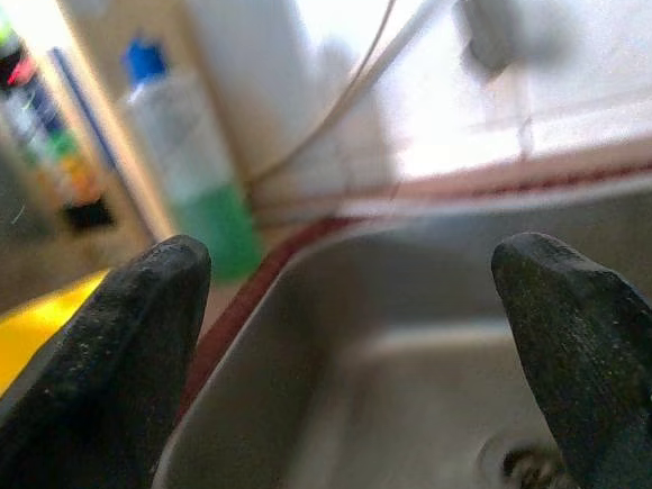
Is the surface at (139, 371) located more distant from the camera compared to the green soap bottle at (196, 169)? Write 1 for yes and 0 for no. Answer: 0
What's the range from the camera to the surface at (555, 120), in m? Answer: 0.423
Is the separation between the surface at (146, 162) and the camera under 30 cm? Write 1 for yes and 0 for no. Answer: 0
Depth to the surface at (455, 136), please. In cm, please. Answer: 45.5
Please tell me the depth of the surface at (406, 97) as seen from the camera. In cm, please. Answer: 45.0
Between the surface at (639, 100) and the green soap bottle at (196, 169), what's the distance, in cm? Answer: 38.4
